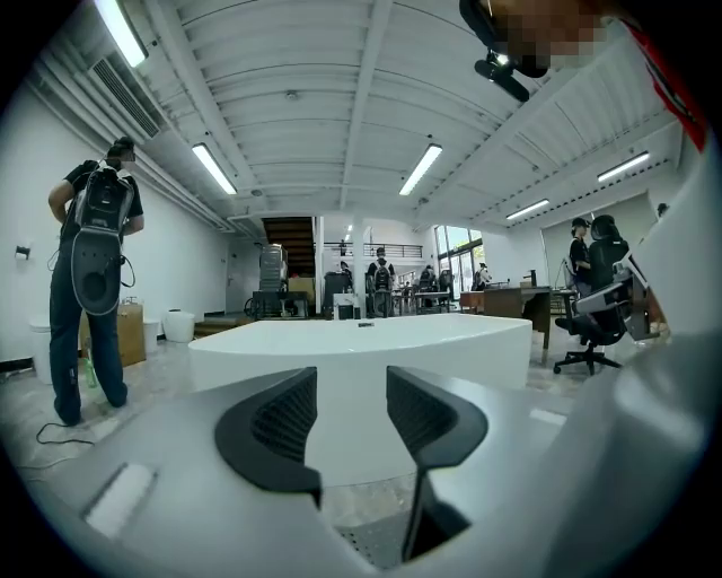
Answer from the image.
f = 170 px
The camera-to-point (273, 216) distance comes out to 3.50 m.
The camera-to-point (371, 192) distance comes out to 3.31 m.
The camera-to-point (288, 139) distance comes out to 1.82 m.
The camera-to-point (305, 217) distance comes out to 4.06 m.
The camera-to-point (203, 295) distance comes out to 3.08 m.
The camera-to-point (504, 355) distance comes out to 0.54 m.
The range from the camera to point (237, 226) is 3.57 m.
